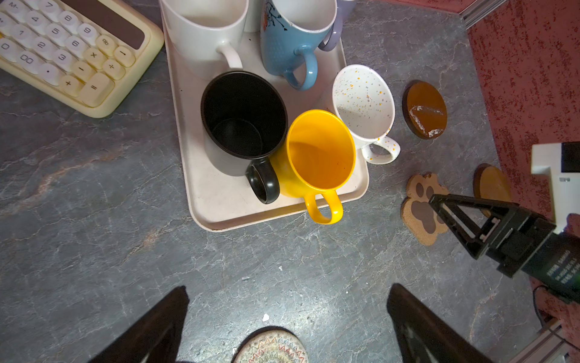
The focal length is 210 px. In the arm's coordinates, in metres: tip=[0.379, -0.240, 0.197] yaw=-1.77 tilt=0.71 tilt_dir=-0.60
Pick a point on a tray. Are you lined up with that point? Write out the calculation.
Tray: at (220, 207)
Where the gripper would land if it went straight down: (239, 247)
Gap right in the image ≈ -0.027 m
Gap up in the image ≈ 0.048 m
Image right, in the arm's axes = (cos(yaw), sin(yaw)) = (cos(-1.77), sin(-1.77)) = (-0.198, -0.980)
Image up, in the arm's axes = (-sin(yaw), cos(yaw)) = (0.980, -0.198)
Move = gap right × image right + gap up × image up = -0.027 × (-0.198, -0.980) + 0.048 × (0.980, -0.198) = (0.052, 0.017) m
Goal = tip + move = (0.379, -0.240) + (0.052, 0.017) = (0.431, -0.223) m
Length of the move = √(0.052² + 0.017²) = 0.055 m
Lined up (within 0.02 m)? 0.055 ≥ 0.02, so no
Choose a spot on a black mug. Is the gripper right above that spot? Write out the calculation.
Black mug: at (243, 116)
Where the gripper would land if it went straight down: (239, 247)
Gap right in the image ≈ -0.004 m
Gap up in the image ≈ 0.160 m
Image right, in the arm's axes = (cos(yaw), sin(yaw)) = (cos(-1.77), sin(-1.77)) = (-0.198, -0.980)
Image up, in the arm's axes = (-sin(yaw), cos(yaw)) = (0.980, -0.198)
Move = gap right × image right + gap up × image up = -0.004 × (-0.198, -0.980) + 0.160 × (0.980, -0.198) = (0.158, -0.028) m
Goal = tip + move = (0.379, -0.240) + (0.158, -0.028) = (0.537, -0.268) m
Length of the move = √(0.158² + (-0.028)²) = 0.160 m
Lined up (within 0.02 m)? 0.160 ≥ 0.02, so no
